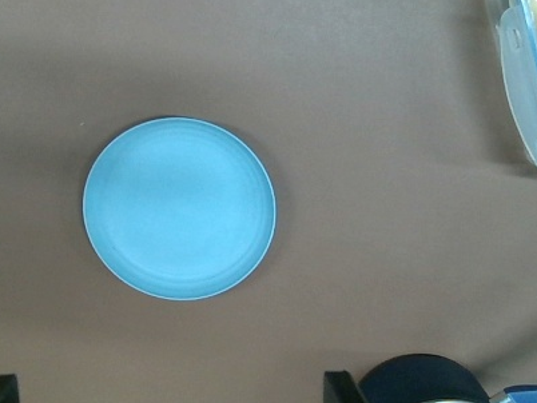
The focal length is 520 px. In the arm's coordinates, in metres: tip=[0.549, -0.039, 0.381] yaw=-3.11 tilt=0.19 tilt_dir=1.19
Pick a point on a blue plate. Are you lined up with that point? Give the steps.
Blue plate: at (179, 199)
Spot straight below the gripper: (220, 145)
Offset right in the picture ≈ -0.043 m
Offset up in the picture ≈ -0.059 m
Picture right, in the arm's axes = (cos(yaw), sin(yaw)) = (cos(-3.11), sin(-3.11)) = (-1.000, -0.032)
Picture up, in the arm's axes = (-sin(yaw), cos(yaw)) = (0.032, -1.000)
Move = offset right * picture right + offset up * picture up = -0.043 * (-1.000, -0.032) + (-0.059) * (0.032, -1.000) = (0.041, 0.060) m
Target = tip + move = (0.549, -0.039) + (0.041, 0.060) = (0.590, 0.021) m
Length of the move = sqrt(0.041^2 + 0.060^2) = 0.073 m
Lined up (within 0.02 m)? 0.073 >= 0.02, so no
